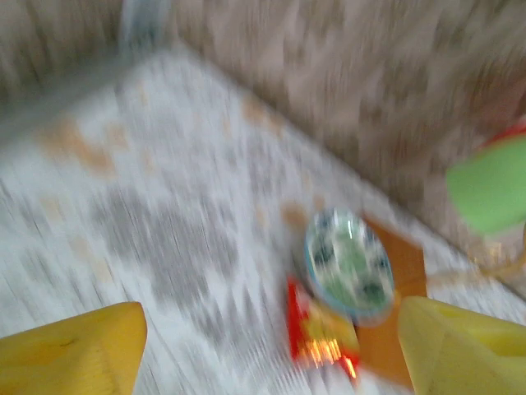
What's the left-right separation from the fingertips to the leaf-patterned ceramic bowl located at (346, 257)?
A: left: 10 centimeters
B: right: 10 centimeters
B: right: 10 centimeters
From where this photo was taken, how far away is the red snack packet located at (322, 337)?
A: 15 centimeters
B: 69 centimeters
C: 7 centimeters
D: 32 centimeters
D: 32 centimeters
Does the red snack packet located at (322, 337) appear on the left or right relative to the tool tip?
A: left
B: right
B: right
